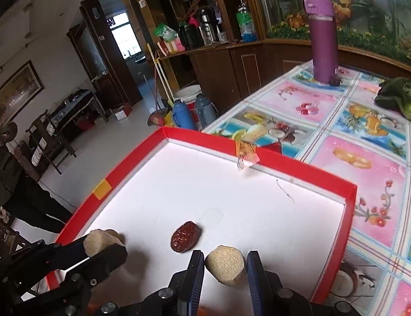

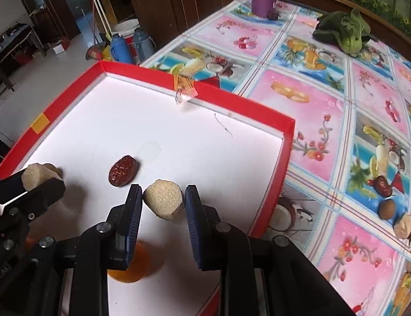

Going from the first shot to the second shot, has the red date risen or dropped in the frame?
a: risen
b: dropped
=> a
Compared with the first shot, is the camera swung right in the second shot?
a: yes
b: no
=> a
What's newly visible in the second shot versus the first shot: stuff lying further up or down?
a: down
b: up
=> a
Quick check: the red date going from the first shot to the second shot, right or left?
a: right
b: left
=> b
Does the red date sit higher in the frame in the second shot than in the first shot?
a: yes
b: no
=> a
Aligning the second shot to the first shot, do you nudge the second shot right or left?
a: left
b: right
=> b
